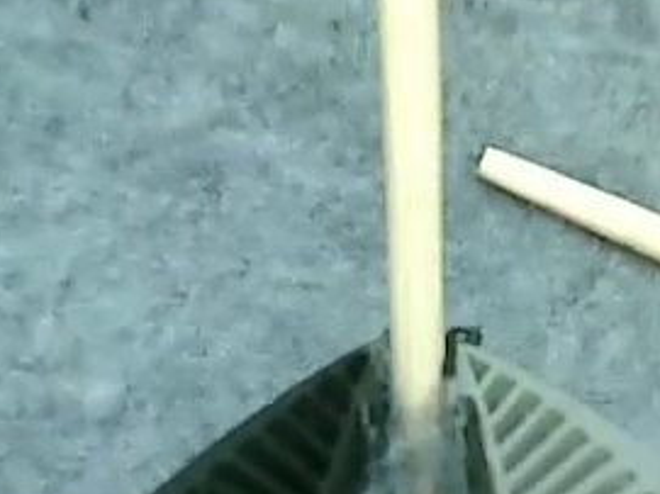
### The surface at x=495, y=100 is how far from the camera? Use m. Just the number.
0.144

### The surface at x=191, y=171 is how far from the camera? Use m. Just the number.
0.152

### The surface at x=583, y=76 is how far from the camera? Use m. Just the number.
0.142

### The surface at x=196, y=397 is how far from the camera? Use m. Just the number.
0.160

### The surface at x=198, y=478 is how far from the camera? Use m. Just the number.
0.109

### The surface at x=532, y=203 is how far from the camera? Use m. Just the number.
0.147

